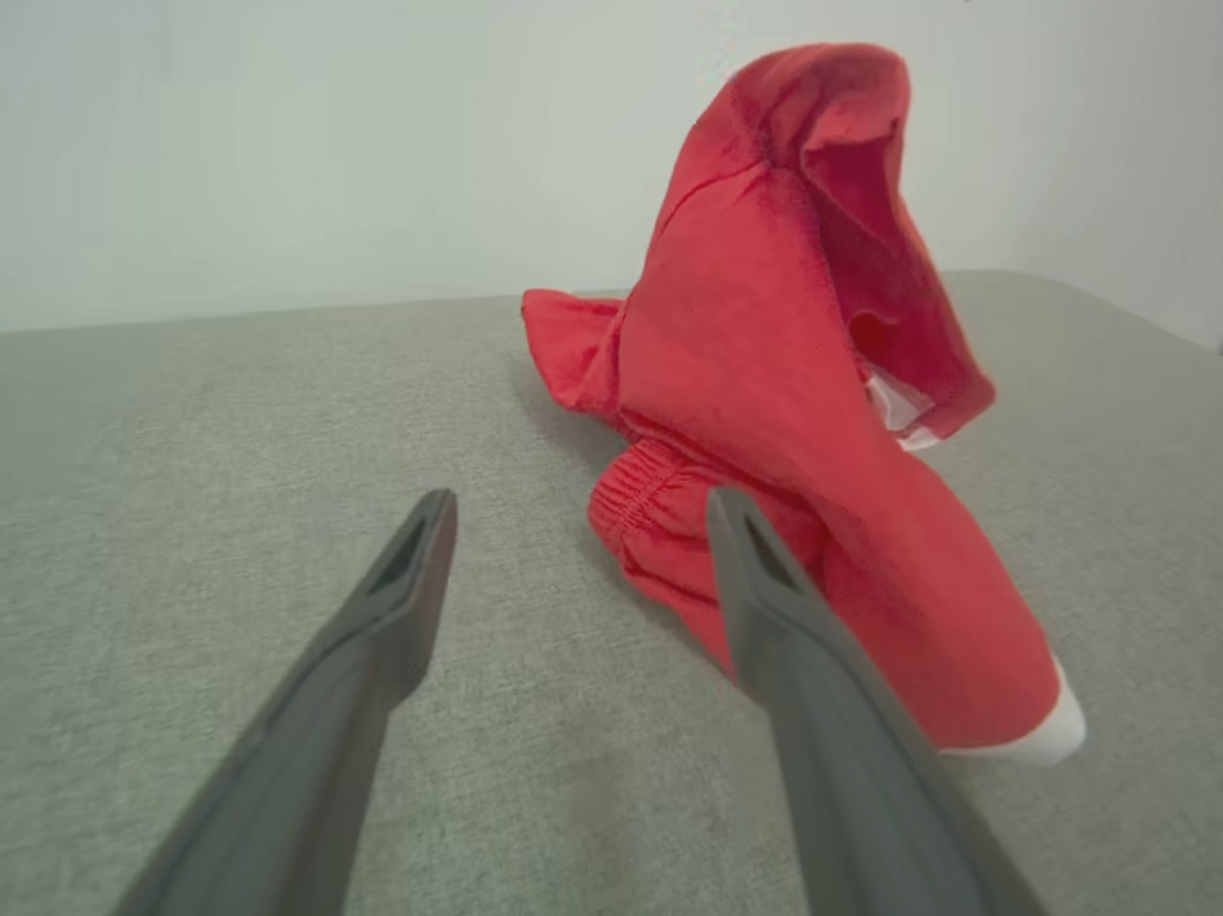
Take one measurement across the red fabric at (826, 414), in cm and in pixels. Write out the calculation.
Physical size: about 12.5 cm
Endpoints: (602, 476), (979, 373)
Size in pixels = sqrt((979 - 602)^2 + (476 - 373)^2) = 391 px
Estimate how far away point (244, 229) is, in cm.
48.4
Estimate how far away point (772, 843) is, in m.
0.152
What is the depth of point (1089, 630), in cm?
21.2
